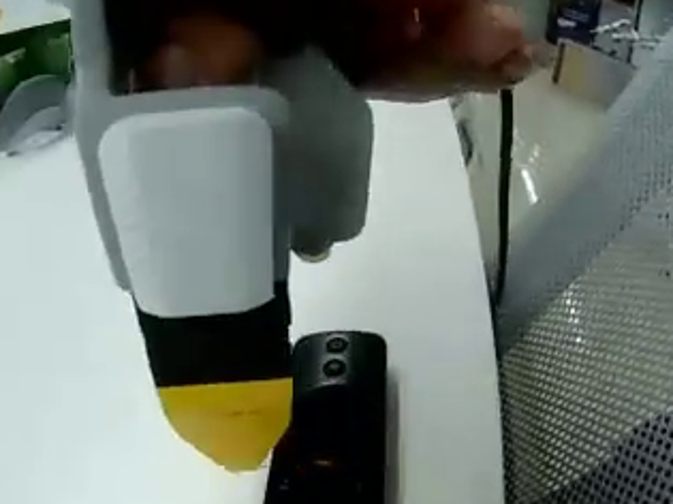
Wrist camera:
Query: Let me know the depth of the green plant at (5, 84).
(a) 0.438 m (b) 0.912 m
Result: (a)
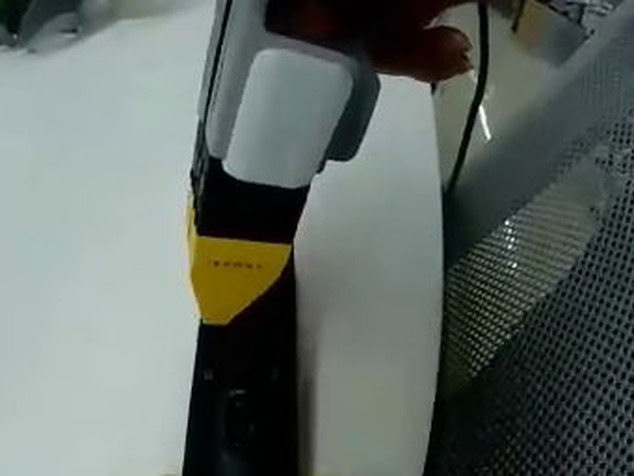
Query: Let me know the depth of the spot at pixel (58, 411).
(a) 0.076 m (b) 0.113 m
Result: (b)
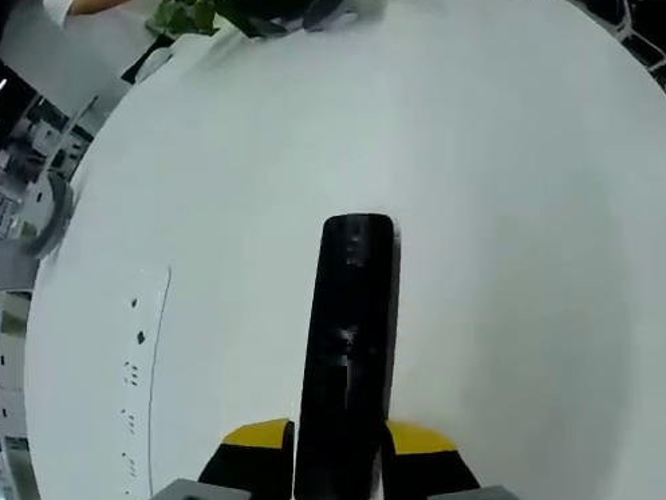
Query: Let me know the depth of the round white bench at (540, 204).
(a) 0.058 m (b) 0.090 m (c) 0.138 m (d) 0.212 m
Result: (c)
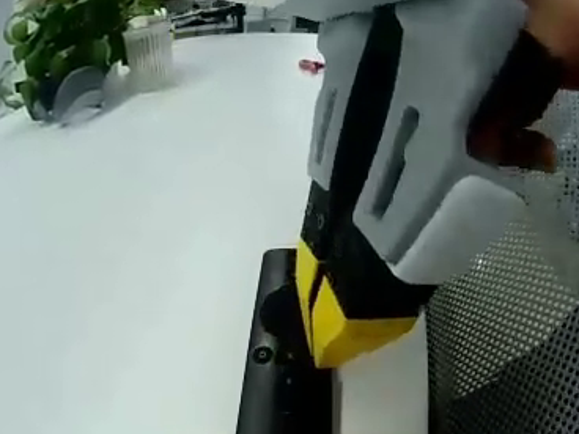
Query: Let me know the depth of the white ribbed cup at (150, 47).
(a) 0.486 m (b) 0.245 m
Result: (a)
